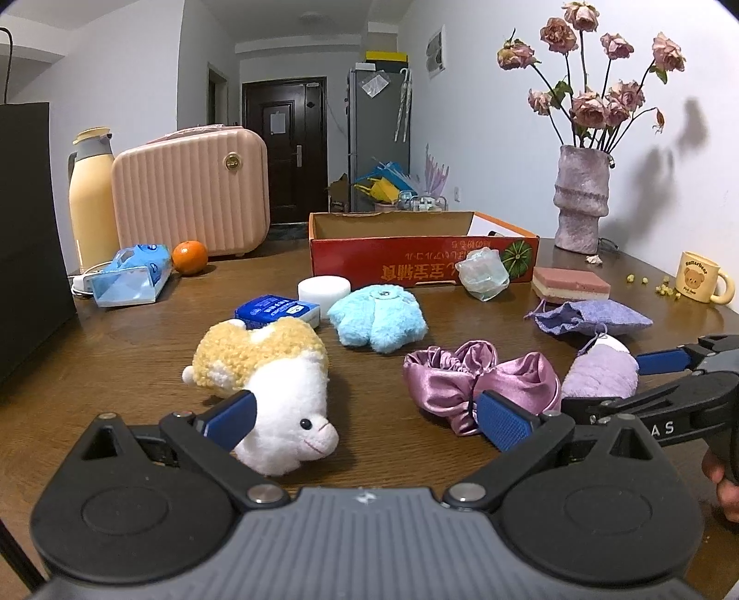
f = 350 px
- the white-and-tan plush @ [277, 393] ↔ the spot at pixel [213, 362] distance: 6.8 cm.
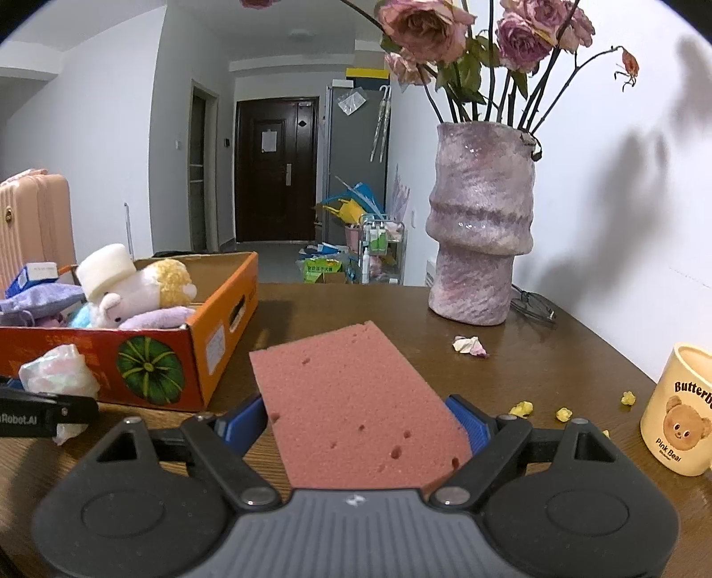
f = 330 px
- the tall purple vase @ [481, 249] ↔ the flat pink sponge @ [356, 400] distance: 27.8 cm.
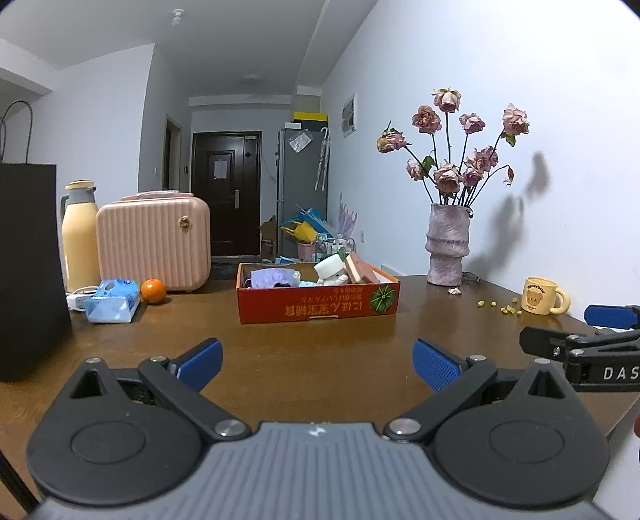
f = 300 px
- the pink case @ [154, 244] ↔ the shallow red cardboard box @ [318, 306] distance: 43.2 cm.
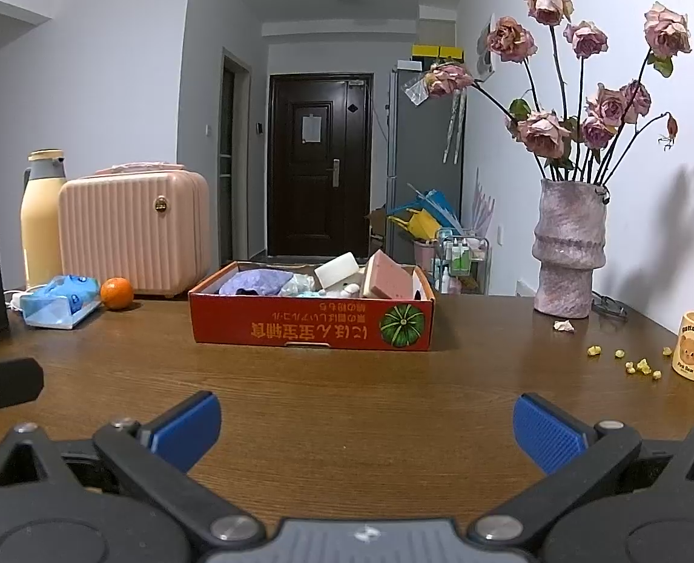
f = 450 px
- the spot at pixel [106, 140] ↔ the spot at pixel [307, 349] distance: 305.5 cm.
